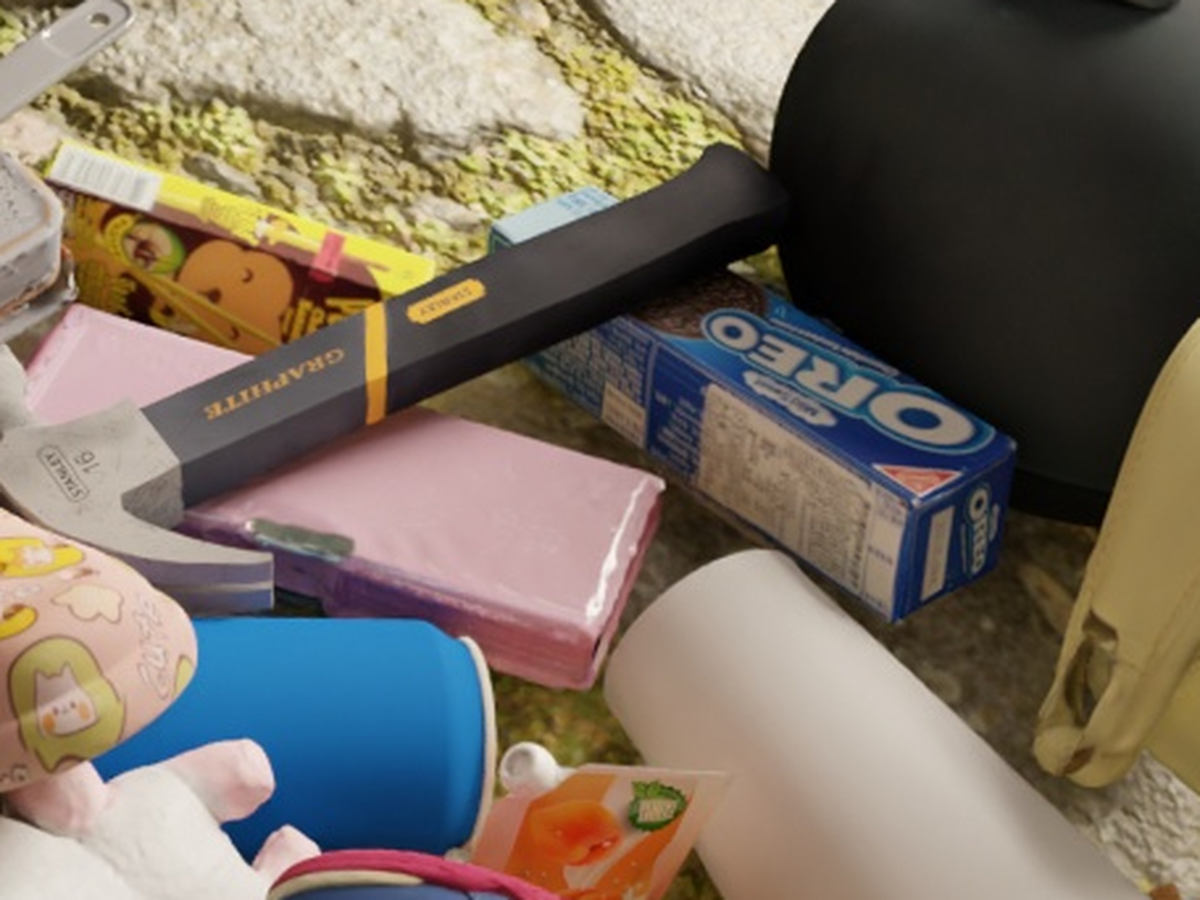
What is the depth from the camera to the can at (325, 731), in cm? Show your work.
Edge pixels: (92, 765), (494, 765)
Physical span parallel to the image plane ≈ 12.7 cm
Span in the image = 494 - 92 = 402 px
Focal length ≈ 2410 px
Depth = focal length · physical span / span in the image = 2410 · 12.7 / 402 = 76.1 cm
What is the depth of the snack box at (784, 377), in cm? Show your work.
Edge pixels: (487, 240), (994, 558)
Physical span parallel to the image plane ≈ 22.0 cm
Span in the image = √((994 - 487)² + (558 - 240)²) = 598 px
Depth = focal length · physical span / span in the image = 2410 · 22.0 / 598 = 88.7 cm
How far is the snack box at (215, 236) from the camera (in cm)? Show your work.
Edge pixels: (46, 164), (416, 286)
Physical span parallel to the image plane ≈ 14.7 cm
Span in the image = √((416 - 46)² + (286 - 164)²) = 390 px
Depth = focal length · physical span / span in the image = 2410 · 14.7 / 390 = 90.8 cm
